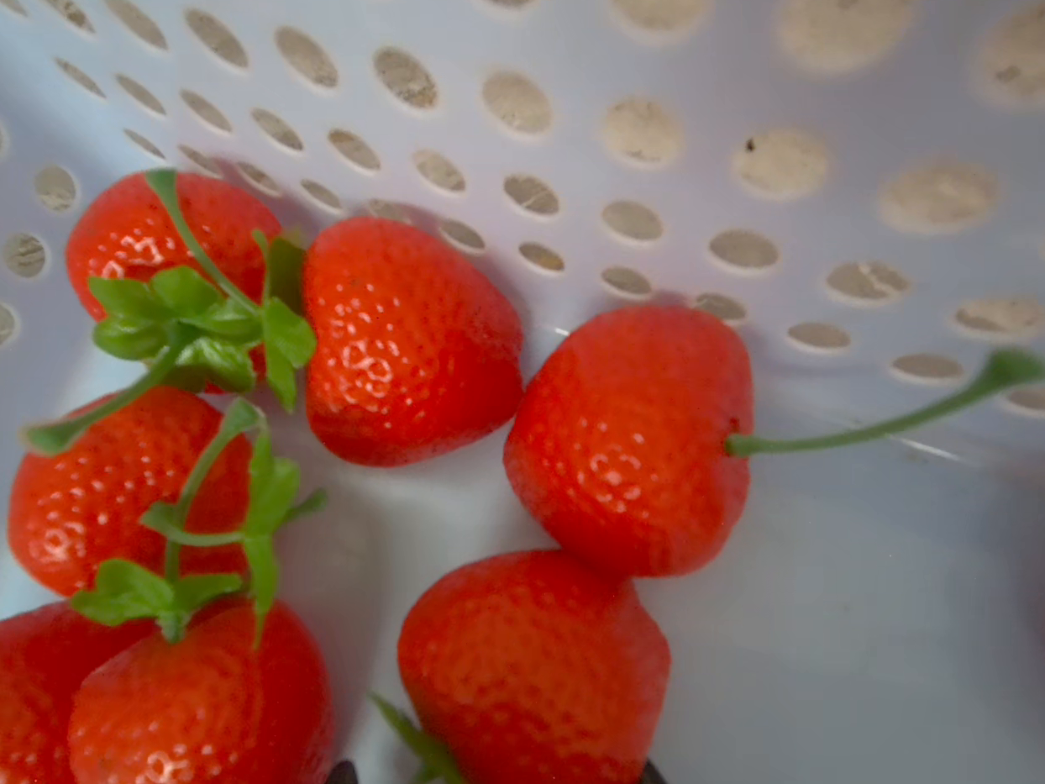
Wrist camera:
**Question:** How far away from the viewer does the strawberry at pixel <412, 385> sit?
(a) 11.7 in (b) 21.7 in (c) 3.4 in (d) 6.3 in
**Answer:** c

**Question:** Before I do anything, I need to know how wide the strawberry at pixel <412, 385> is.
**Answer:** 1.3 in

